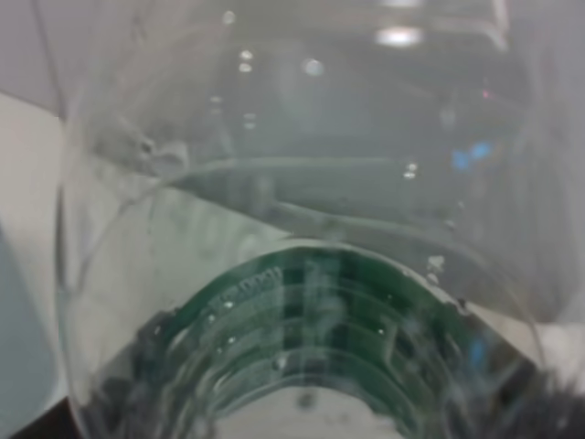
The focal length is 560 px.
- Compared with pixel <5, 296>, is pixel <6, 182> farther from the camera? Yes or no?
- Yes
- Give the depth of pixel <14, 152> relative to the camera. A rough figure will do.
- 36 cm
- I need to know which is nearer the camera, pixel <23, 14> or pixel <16, 217>.
- Pixel <16, 217>
